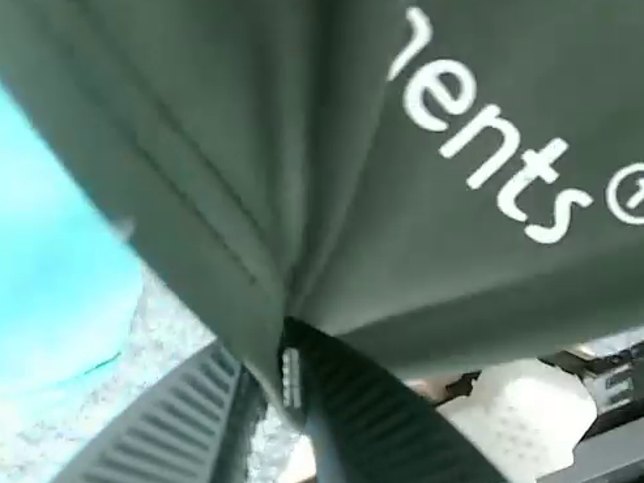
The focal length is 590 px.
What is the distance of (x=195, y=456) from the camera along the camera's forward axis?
8.8 cm

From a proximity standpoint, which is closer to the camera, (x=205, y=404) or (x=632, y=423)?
(x=205, y=404)

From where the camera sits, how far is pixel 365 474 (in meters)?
0.087

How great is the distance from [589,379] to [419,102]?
16.6 centimetres

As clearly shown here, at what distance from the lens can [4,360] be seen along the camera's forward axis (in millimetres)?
139

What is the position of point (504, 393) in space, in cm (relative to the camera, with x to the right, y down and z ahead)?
(6.5, 5.4, 20.9)

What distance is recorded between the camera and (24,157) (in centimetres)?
12.1

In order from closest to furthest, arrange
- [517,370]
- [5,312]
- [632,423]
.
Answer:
[5,312] → [517,370] → [632,423]

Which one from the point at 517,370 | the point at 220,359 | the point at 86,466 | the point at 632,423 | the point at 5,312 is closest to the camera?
the point at 86,466

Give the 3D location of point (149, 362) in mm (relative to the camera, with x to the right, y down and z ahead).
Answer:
(-53, 37, 181)

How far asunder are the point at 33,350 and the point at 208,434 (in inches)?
2.76

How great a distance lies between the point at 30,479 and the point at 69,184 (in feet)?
0.446

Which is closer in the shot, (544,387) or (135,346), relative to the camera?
(135,346)

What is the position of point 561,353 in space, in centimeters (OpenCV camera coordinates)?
(9.3, 4.3, 23.0)

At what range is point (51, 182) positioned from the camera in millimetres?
125

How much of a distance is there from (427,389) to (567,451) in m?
0.065

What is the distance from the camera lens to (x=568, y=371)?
0.236 meters

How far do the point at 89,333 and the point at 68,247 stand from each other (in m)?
0.024

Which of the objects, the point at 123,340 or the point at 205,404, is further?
the point at 123,340

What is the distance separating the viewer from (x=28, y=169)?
12.3cm

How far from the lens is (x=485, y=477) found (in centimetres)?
8.4

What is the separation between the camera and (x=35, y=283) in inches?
5.30

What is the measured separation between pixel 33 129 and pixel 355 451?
8.4 centimetres
